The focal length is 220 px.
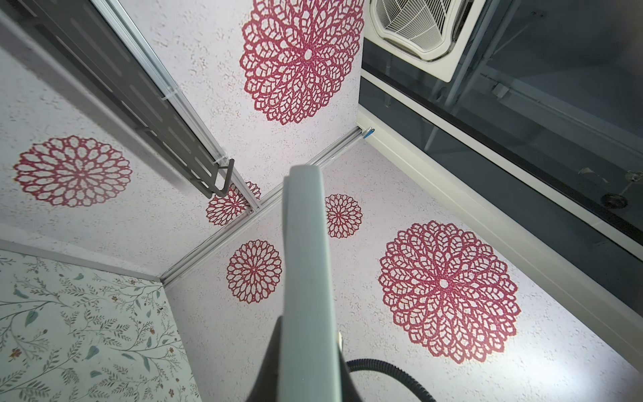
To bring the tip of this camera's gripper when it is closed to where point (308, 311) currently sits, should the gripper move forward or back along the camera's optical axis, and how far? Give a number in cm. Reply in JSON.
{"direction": "back", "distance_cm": 3.5}

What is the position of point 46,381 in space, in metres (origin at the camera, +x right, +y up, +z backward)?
(-0.403, -0.270, -0.354)

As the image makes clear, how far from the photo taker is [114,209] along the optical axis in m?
0.559

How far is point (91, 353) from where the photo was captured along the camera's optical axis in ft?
1.442

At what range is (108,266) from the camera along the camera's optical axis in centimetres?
62.8

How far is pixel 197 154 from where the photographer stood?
522 mm

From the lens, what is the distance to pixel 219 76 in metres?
0.495

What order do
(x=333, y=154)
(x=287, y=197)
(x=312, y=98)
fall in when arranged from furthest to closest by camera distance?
1. (x=333, y=154)
2. (x=312, y=98)
3. (x=287, y=197)

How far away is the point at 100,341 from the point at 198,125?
473mm

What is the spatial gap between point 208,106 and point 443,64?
6.190ft

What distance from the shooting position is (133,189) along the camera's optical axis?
55.7 cm

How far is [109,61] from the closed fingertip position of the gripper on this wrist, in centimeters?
42.8

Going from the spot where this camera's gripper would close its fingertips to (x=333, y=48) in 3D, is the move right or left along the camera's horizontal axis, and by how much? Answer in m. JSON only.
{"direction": "right", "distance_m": 0.087}

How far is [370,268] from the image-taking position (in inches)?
29.44

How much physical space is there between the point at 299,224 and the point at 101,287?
0.712m

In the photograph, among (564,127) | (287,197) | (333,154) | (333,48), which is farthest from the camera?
(564,127)

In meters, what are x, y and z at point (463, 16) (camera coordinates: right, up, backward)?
(1.018, 1.072, -1.416)

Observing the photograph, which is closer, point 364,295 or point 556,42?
point 364,295

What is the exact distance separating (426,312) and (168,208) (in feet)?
2.662

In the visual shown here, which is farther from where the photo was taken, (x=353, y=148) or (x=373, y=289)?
(x=353, y=148)

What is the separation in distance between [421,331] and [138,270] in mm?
894

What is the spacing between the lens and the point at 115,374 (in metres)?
0.455

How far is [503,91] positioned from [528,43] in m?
0.442

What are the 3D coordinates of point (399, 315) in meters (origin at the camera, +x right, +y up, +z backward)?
(0.292, -0.328, -0.680)

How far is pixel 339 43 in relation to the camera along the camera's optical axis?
0.620 metres

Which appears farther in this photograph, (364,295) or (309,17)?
(364,295)

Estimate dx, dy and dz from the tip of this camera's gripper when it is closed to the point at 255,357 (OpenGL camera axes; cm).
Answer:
(-14.5, -40.7, -60.4)
